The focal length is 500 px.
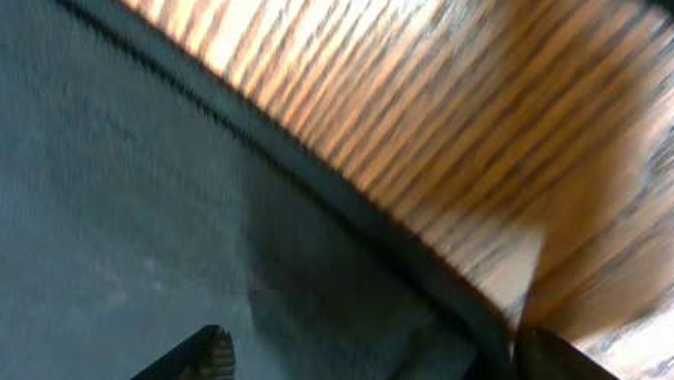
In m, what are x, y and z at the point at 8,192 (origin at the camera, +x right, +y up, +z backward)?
(-0.075, 0.000, -0.119)

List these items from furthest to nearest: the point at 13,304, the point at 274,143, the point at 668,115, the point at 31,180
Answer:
1. the point at 13,304
2. the point at 31,180
3. the point at 274,143
4. the point at 668,115

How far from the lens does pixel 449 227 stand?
0.287 feet

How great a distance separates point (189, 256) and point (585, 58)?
8.7cm

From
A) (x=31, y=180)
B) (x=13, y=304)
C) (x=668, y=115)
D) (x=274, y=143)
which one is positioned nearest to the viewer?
(x=668, y=115)

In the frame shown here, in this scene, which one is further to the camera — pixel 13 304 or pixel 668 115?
pixel 13 304

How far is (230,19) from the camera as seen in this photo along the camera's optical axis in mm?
81

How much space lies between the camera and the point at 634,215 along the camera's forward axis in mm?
76

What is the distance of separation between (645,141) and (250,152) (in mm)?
65

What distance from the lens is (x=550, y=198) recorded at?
0.260 ft

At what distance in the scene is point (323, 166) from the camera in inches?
3.49

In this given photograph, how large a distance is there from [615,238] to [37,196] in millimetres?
119

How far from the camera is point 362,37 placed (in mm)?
76

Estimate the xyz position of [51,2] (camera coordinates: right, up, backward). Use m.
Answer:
(-0.050, 0.033, -0.090)

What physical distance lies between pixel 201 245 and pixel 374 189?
4.2 centimetres

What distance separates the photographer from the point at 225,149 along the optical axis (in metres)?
0.094

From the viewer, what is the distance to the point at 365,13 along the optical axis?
0.074 meters

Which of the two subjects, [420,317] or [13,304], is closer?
[420,317]

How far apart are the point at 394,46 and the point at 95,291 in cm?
9.8

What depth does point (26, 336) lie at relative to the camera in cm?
14.8

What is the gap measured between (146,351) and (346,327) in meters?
0.060

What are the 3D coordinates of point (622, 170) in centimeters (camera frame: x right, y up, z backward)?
(4.4, 0.3, -7.3)
